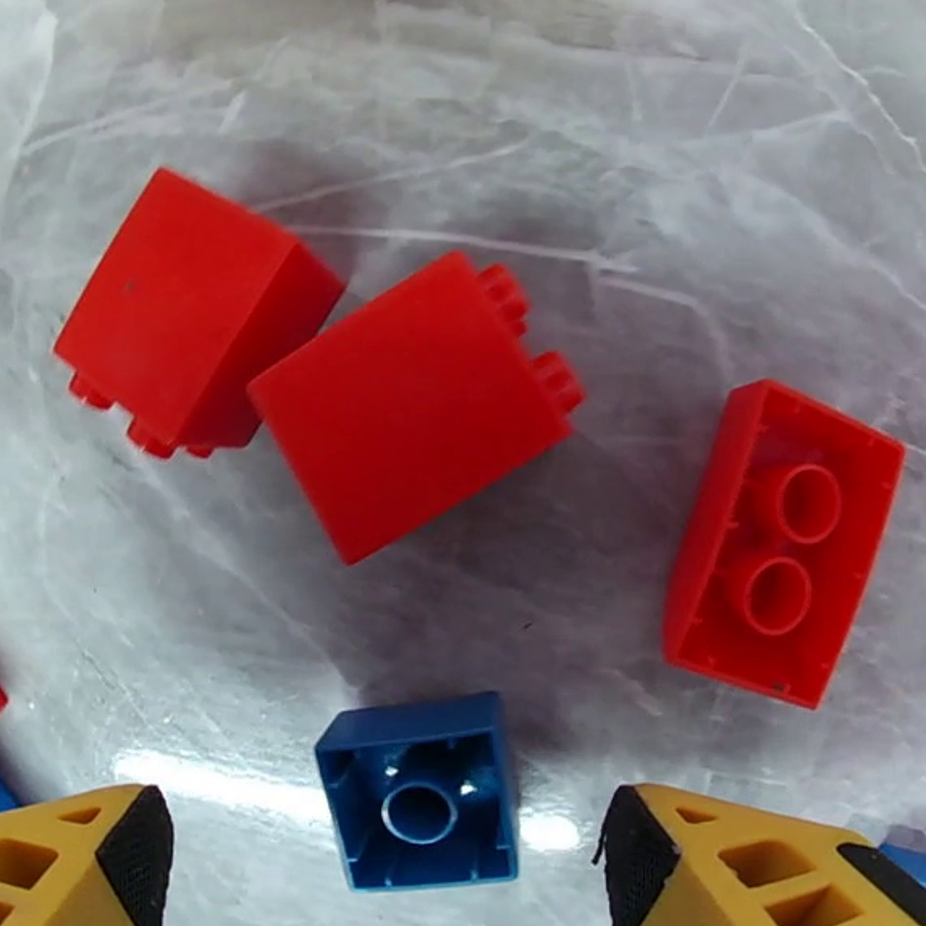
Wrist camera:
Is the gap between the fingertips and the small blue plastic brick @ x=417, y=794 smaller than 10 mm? No.
